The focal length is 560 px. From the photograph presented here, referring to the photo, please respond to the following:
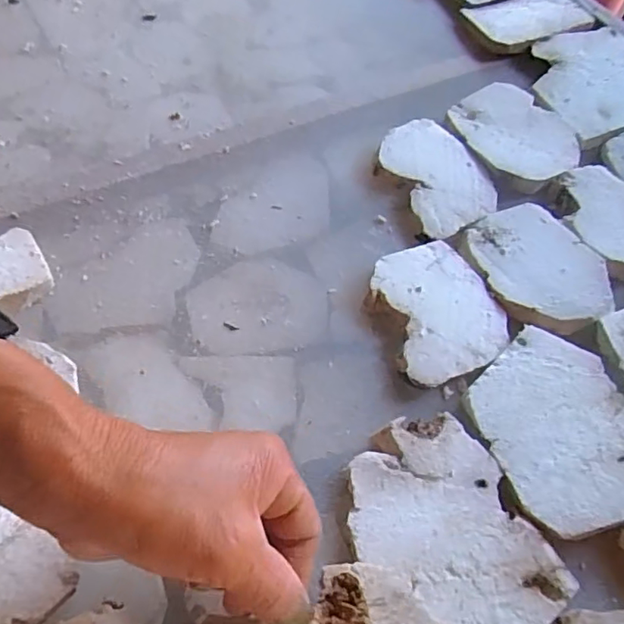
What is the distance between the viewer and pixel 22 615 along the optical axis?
9.47 inches

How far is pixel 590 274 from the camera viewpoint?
0.371m

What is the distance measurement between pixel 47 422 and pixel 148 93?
41.9 cm

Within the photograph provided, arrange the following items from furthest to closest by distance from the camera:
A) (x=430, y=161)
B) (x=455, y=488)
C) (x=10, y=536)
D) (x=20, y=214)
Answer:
(x=430, y=161) > (x=20, y=214) > (x=455, y=488) > (x=10, y=536)

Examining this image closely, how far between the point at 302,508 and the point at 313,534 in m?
0.014

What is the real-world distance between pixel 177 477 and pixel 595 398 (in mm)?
242

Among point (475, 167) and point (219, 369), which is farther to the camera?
point (475, 167)

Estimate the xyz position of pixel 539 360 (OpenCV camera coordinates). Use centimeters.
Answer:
(13.7, 2.9, 33.4)

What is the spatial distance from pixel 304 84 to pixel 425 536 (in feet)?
1.389

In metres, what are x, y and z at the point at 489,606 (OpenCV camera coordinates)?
(0.084, 0.139, 0.262)

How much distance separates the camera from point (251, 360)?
0.381 meters

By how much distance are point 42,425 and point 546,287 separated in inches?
12.06

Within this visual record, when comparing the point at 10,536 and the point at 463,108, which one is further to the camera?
the point at 463,108

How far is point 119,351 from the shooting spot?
0.364 m

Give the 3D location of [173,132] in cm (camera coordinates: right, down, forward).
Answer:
(-10.8, -13.9, 43.0)

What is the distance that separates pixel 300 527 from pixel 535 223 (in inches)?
10.93

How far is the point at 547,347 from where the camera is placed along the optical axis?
1.114 ft

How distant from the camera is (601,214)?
403 millimetres

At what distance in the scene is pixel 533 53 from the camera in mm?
487

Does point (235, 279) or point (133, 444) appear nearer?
point (133, 444)

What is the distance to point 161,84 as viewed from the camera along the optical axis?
538mm

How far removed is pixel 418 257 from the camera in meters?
0.373

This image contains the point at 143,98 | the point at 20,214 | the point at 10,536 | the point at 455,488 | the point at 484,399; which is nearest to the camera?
the point at 10,536
